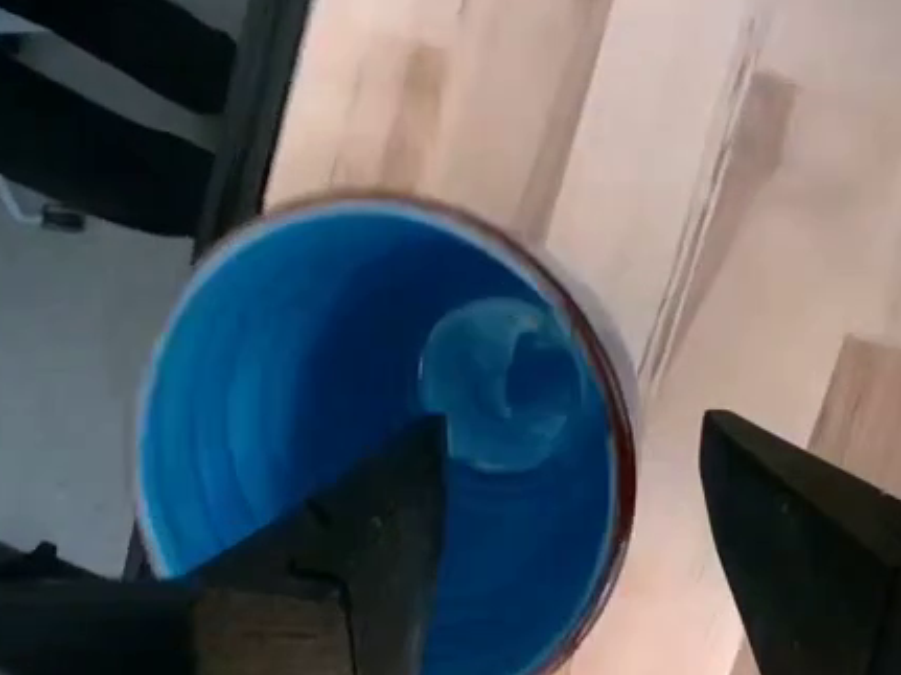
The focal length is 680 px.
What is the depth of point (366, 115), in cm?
21.5
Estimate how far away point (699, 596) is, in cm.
19.9
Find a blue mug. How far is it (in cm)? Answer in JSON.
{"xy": [371, 314], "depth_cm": 16.1}
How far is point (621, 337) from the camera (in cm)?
20.1
